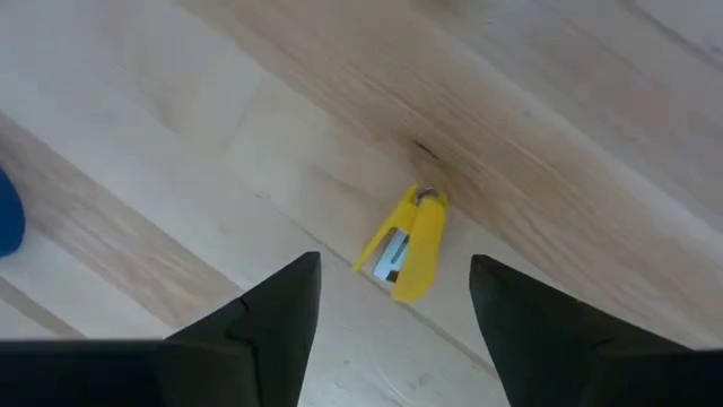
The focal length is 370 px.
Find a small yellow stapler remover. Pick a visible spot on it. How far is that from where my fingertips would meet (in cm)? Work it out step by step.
Where the fingertips would meet: at (398, 270), depth ≈ 10.9 cm
Small yellow stapler remover: at (404, 267), depth ≈ 12.7 cm
Ahead = object depth - fingertip depth = 12.7 - 10.9 = 1.8 cm
Right of the fingertips ≈ 0.4 cm
Down from the fingertips ≈ 0.2 cm
Distance = √(ahead² + right² + down²) = √(1.8² + 0.4² + 0.2²) = 1.9 cm
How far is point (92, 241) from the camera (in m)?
0.177
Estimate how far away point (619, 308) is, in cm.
13.3
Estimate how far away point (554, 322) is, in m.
0.066
